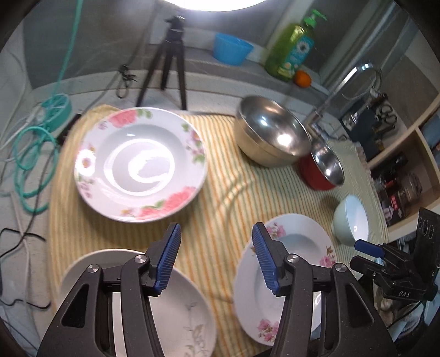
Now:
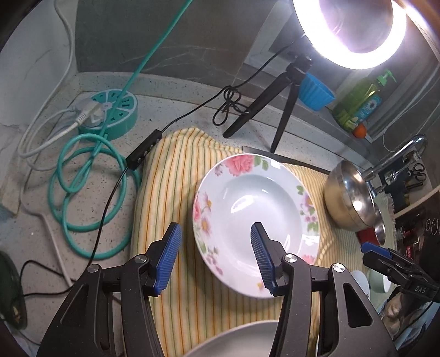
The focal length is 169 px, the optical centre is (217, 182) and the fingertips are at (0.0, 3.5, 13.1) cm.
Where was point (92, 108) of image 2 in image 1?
[36, 110]
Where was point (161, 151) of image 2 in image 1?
[77, 127]
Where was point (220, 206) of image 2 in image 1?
[105, 152]
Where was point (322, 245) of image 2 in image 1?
[231, 184]
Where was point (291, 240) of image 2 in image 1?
[179, 174]
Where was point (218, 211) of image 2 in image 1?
[102, 155]
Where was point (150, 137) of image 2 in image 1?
[73, 120]
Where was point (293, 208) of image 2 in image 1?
[179, 145]
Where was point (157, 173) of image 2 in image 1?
[70, 141]
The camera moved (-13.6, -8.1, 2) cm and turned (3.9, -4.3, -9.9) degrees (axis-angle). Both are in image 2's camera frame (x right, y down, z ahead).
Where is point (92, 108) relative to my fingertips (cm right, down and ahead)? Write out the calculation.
Match in image 1: (36, 110)
Lens distortion: too large to triangulate
Depth by eye ≈ 17.3 cm
Right of the camera ≈ -17.5 cm
Down from the camera ≈ -10.4 cm
From the fingertips = (right, down, depth) - fingertips = (-17.5, -10.4, 17.3) - (0.0, 3.5, 13.1) = (-17.5, -13.9, 4.2) cm
Between the fingers? no
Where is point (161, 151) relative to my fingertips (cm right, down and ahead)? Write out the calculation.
Match in image 1: (77, 127)
Lens distortion: too large to triangulate
Depth by eye ≈ 20.9 cm
Right of the camera ≈ -7.2 cm
Down from the camera ≈ -4.0 cm
From the fingertips = (right, down, depth) - fingertips = (-7.2, -4.0, 20.9) - (0.0, 3.5, 13.1) = (-7.2, -7.5, 7.8) cm
Between the fingers? no
